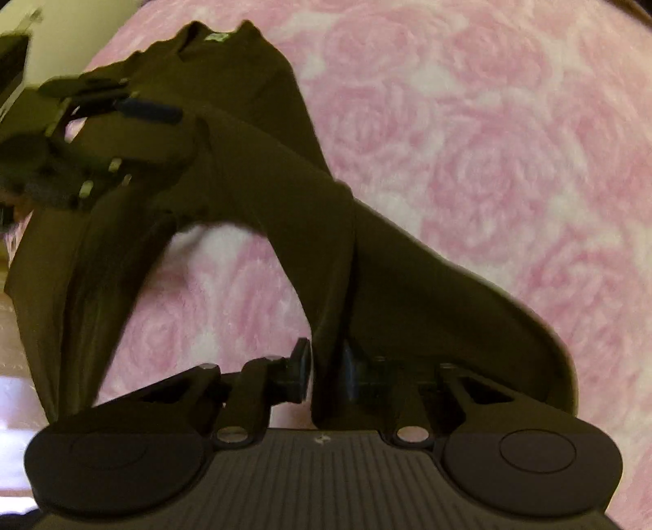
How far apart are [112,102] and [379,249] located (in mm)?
227

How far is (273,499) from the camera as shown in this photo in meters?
0.037

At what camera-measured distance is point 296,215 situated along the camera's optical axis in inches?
6.08

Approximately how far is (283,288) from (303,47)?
0.798 feet

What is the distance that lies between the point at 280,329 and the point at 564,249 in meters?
0.177

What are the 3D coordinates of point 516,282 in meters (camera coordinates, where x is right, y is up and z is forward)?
(0.107, -0.006, 0.139)

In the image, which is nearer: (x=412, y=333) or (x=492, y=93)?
(x=412, y=333)

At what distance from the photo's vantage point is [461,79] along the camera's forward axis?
0.586ft

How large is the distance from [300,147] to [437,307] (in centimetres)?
14.5

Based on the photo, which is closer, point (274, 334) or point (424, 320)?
point (424, 320)

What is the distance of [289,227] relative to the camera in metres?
0.156

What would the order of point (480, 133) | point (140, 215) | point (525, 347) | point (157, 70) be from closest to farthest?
point (525, 347) < point (480, 133) < point (140, 215) < point (157, 70)

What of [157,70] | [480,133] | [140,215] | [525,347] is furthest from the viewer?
[157,70]

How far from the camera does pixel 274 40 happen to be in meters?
0.262

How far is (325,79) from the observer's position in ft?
0.723

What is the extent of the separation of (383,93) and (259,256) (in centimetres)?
15.4

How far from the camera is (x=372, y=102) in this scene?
19.9 cm

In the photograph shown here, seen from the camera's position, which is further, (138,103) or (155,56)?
(155,56)

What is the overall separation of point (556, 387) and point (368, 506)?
13.2 centimetres

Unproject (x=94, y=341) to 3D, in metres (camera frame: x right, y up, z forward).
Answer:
(-0.214, -0.067, 0.221)

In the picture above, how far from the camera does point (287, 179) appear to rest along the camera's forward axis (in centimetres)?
15.9

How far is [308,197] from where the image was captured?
0.502 feet

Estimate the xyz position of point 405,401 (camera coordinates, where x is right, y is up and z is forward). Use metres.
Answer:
(0.020, -0.031, 0.065)
